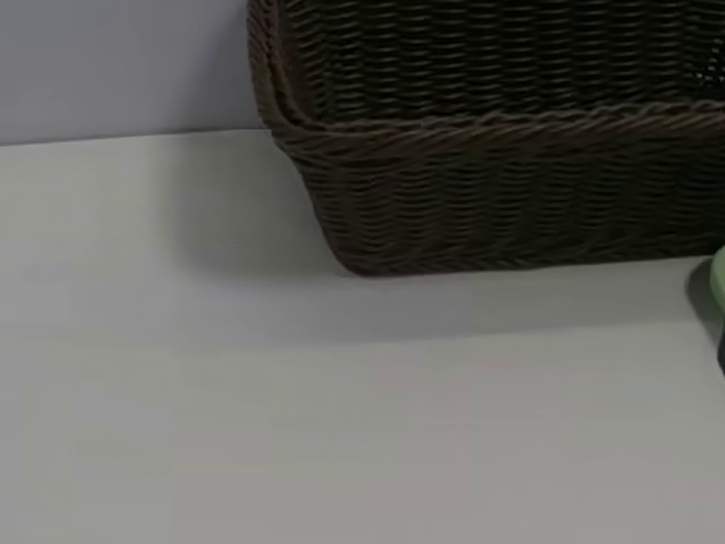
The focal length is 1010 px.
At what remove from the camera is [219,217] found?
555 millimetres

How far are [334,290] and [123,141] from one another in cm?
20.6

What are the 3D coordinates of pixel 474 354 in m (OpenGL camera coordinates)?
(0.050, -0.038, -0.462)

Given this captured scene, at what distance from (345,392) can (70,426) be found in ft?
0.397

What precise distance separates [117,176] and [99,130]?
0.051 metres

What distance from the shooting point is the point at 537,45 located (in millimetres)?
596

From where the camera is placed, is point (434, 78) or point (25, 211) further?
point (434, 78)

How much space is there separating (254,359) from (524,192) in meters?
0.142

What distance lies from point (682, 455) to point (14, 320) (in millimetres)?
312

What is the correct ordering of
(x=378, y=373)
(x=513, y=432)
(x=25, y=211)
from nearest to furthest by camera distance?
(x=513, y=432) → (x=378, y=373) → (x=25, y=211)

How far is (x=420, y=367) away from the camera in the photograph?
0.454 metres

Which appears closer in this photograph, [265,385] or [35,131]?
[265,385]

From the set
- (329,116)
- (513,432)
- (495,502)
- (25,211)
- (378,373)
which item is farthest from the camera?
(329,116)

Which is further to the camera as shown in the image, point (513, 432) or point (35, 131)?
point (35, 131)

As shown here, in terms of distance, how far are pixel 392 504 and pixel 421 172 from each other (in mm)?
143

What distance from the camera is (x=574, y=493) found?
395mm

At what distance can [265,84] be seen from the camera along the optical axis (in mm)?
446

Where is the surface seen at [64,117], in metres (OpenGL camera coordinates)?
(-0.185, 0.095, -0.618)

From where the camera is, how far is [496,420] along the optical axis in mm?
427

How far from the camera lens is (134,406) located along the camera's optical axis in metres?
0.435

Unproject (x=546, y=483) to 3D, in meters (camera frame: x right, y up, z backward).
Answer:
(0.072, -0.084, -0.399)

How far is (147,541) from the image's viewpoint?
1.233ft

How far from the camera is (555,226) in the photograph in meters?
0.487
